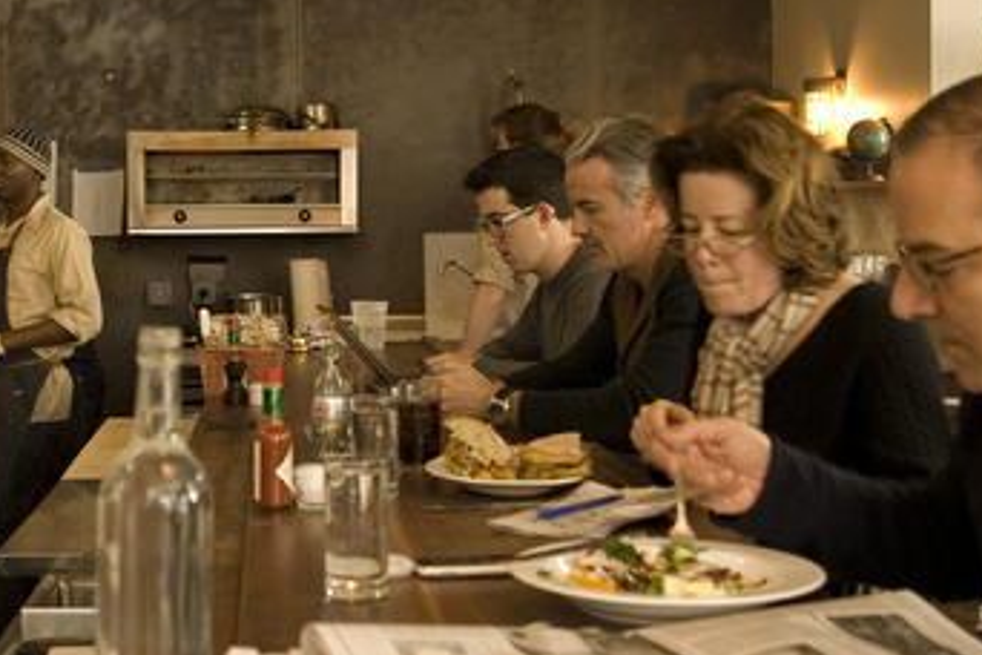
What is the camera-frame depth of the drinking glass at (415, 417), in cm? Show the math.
Opposite edges: (416, 379), (421, 463)
True size across the line of sight ≈ 14.6 cm
Size in the image = √((421 − 416)² + (463 − 379)²) = 84 px
Focal length ≈ 1500 px
Distance = focal length × true size / size in the image = 1500 × 14.6 / 84 = 260.7 cm
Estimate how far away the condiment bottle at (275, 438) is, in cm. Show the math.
Opposite edges: (273, 367), (272, 511)
True size across the line of sight ≈ 20.9 cm
Size in the image = √((273 − 272)² + (511 − 367)²) = 144 px
Distance = focal length × true size / size in the image = 1500 × 20.9 / 144 = 217.7 cm
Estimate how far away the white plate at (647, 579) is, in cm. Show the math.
Opposite edges: (508, 575), (826, 575)
True size across the line of sight ≈ 32.5 cm
Size in the image = 826 − 508 = 318 px
Distance = focal length × true size / size in the image = 1500 × 32.5 / 318 = 153.3 cm
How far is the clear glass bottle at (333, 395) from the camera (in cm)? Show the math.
Opposite edges: (332, 342), (329, 459)
True size across the line of sight ≈ 16.9 cm
Size in the image = √((332 − 329)² + (459 − 342)²) = 117 px
Distance = focal length × true size / size in the image = 1500 × 16.9 / 117 = 216.7 cm
